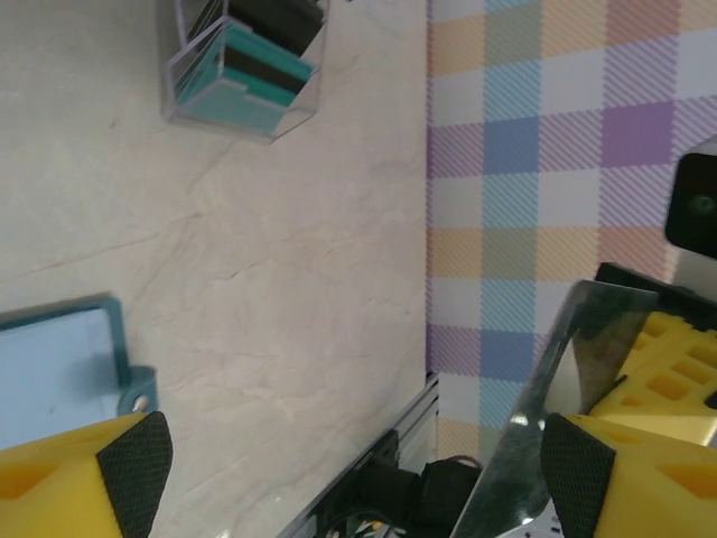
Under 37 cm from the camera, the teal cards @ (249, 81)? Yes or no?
Yes
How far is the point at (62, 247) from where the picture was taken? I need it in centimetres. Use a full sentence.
The distance between the lens and the point at (62, 247) is 21.8 cm.
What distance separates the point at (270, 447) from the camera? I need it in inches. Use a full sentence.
The distance from the camera to the point at (270, 447) is 14.7 in.
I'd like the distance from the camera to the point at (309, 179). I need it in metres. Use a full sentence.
The point at (309, 179) has a depth from the camera of 0.411 m.
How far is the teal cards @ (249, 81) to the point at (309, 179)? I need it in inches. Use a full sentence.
In the real scene, the teal cards @ (249, 81) and the point at (309, 179) are separated by 5.4 in, point to point.
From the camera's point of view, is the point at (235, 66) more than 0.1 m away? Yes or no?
Yes
